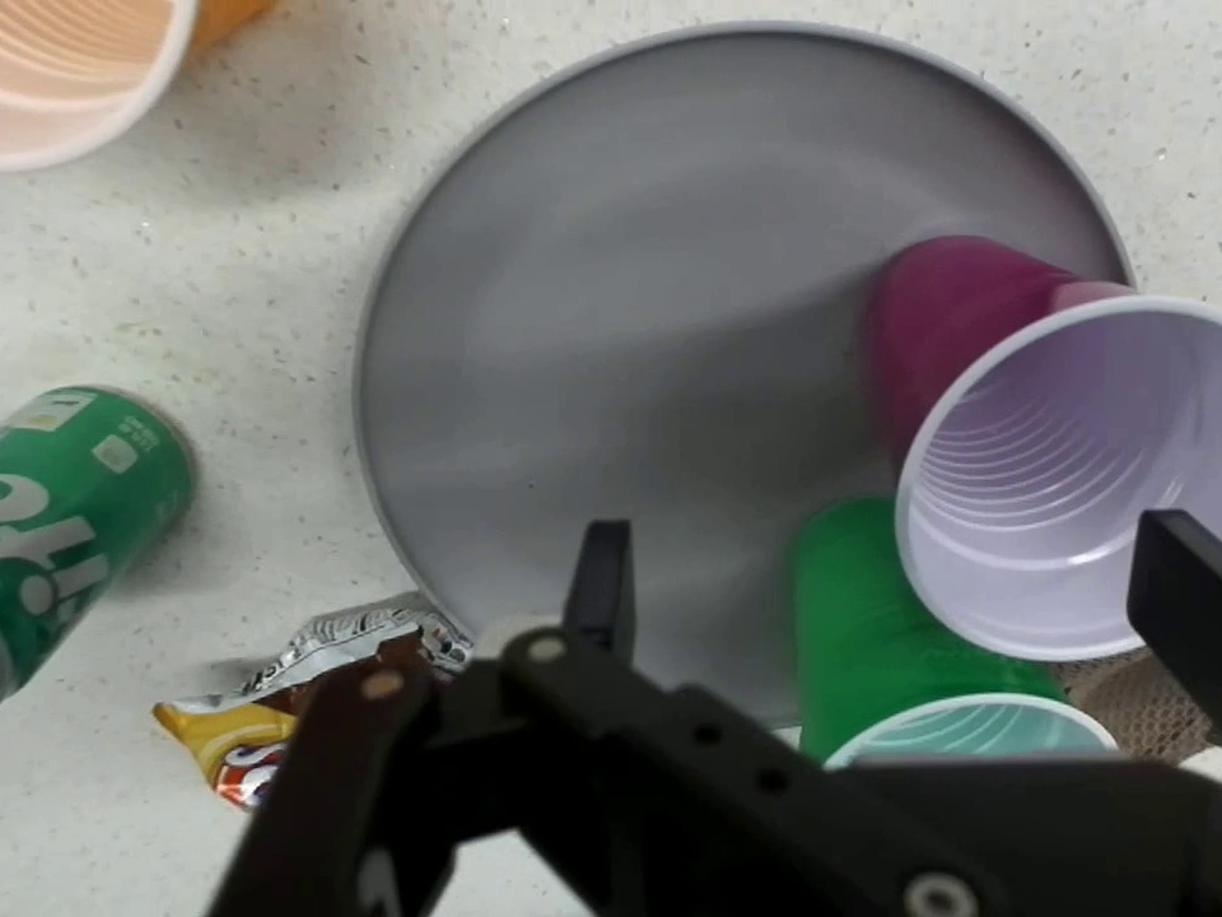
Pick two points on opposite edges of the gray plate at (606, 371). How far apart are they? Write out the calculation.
Physical size: about 25.1 cm
Opposite edges: (479, 628), (917, 51)
Apparent size = sqrt((917 - 479)^2 + (628 - 51)^2) = 724 px
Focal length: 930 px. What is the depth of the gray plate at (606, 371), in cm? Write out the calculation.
Distance = focal length * physical size / apparent size = 930 * 25.1 / 724 = 32.2 cm
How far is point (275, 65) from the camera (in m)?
0.266
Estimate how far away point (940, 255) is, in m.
0.277
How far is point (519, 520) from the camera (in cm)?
34.2
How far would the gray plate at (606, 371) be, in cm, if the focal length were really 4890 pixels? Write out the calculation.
Distance = focal length * physical size / apparent size = 4890 * 25.1 / 724 = 169.5 cm
